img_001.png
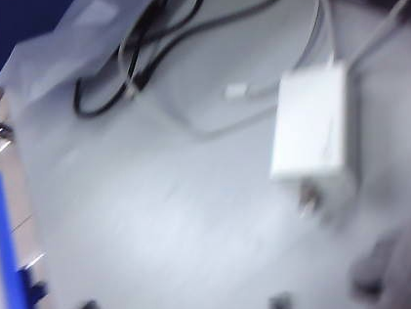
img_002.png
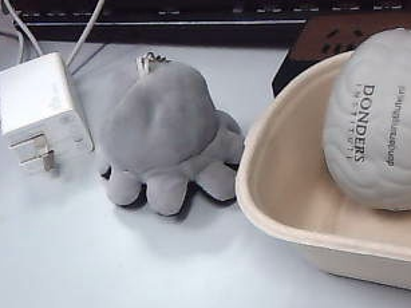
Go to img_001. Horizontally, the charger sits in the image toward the right.
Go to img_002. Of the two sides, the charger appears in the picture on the left.
